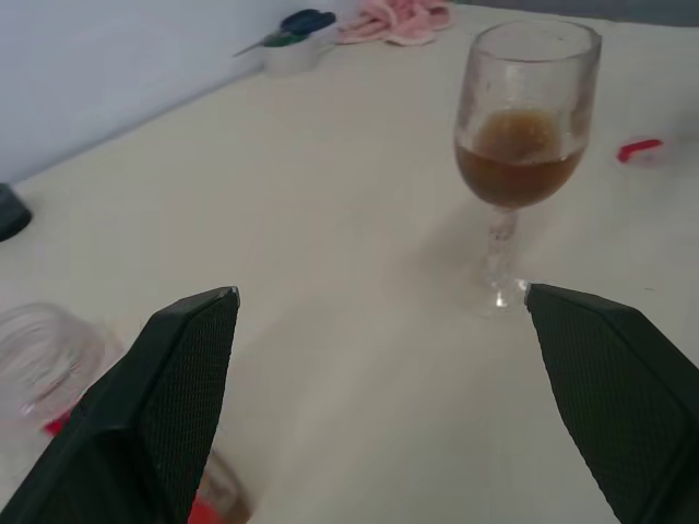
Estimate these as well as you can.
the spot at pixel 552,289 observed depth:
3.9 in
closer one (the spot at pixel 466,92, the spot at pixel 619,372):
the spot at pixel 619,372
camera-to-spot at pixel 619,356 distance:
2.8 in
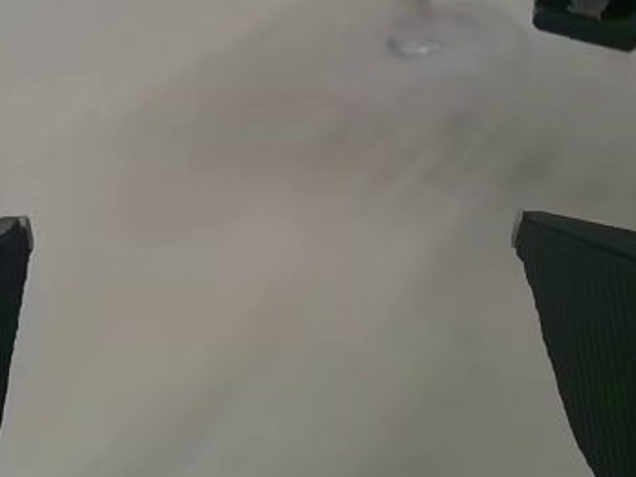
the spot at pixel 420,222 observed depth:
10.8 in
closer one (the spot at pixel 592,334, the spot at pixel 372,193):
the spot at pixel 592,334
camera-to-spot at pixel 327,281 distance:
10.0 in
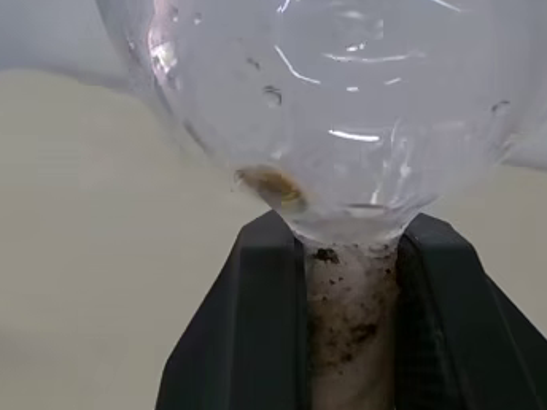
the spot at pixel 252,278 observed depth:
2.8 in
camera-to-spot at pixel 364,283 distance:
3.0 in
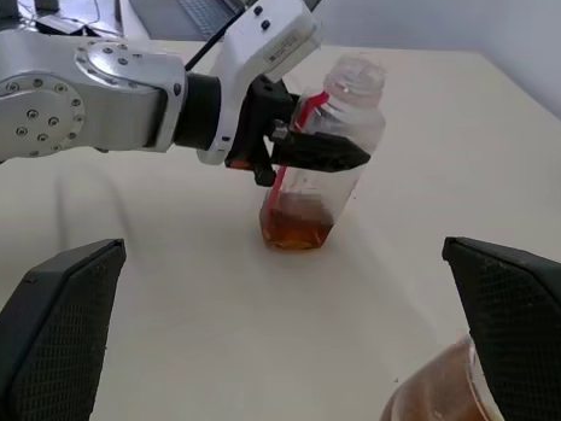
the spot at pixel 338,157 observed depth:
14.2 in
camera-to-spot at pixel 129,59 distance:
11.3 in
